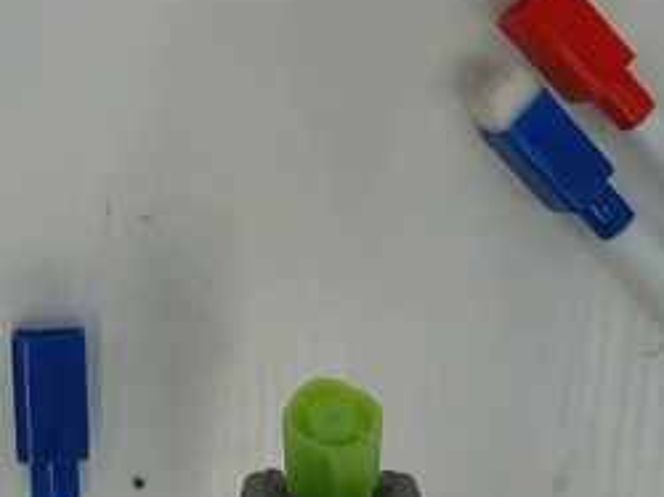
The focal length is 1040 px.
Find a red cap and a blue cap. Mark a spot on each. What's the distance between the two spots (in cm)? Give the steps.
Red cap: at (556, 25), depth: about 19.9 cm
Blue cap: at (49, 357), depth: about 18.3 cm
Offset in the image plane: about 11.3 cm
Depth offset = 19.9 - 18.3 = 1.6 cm
Total distance = sqrt(offset in the image plane^2 + depth offset^2) = sqrt(11.3^2 + 1.6^2) = 11.4 cm
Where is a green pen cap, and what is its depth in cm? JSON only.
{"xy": [330, 423], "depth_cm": 12.6}
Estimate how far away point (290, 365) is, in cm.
20.6
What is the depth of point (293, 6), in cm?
19.5
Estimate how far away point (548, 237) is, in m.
0.22
